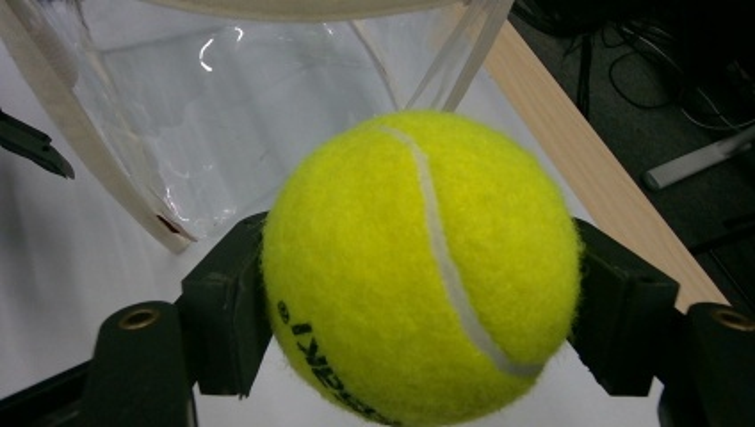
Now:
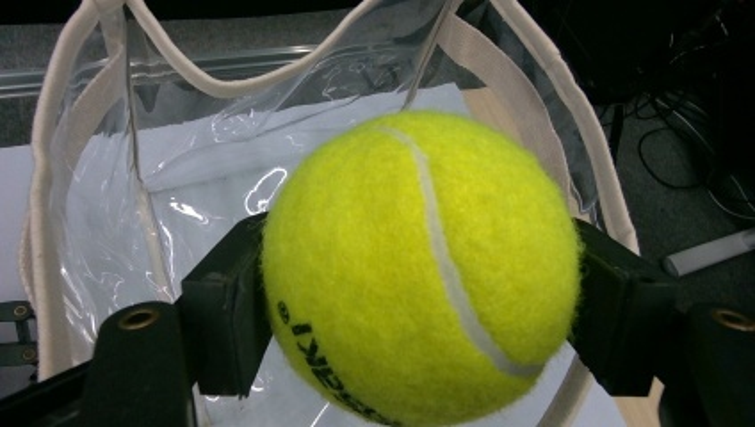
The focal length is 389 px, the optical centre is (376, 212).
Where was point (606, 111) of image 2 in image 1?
[574, 42]
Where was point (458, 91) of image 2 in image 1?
out of view
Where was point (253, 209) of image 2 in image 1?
[211, 63]
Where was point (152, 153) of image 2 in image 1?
[100, 17]
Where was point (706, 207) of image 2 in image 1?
[680, 124]
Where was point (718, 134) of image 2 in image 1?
[684, 52]
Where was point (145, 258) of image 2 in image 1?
[103, 108]
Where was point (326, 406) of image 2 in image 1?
hidden
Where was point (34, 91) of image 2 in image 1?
out of view
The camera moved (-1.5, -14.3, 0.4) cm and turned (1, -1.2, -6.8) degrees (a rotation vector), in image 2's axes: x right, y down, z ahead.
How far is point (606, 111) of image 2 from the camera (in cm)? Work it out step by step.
Match in image 1: (574, 42)
Lens distortion: small
Without the rotation = (574, 42) rotated by (-1, 1.2, 6.8) degrees = (601, 73)
Shift in y = 73 - 111 = -38 px
Pixels from centre = 73 - 212 = -139 px
Depth = (focal length × move down - pixels from centre × move ahead) / shift = (389 × (-14.3) - (-139) × 0.4) / (-38) = (-5562.7 - (-55.6)) / (-38) = -5507.1 / (-38) = 144.9 cm
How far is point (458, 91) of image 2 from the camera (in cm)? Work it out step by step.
Match in image 1: out of view, so can't triangulate
Estimated depth ≈ 46.3 cm
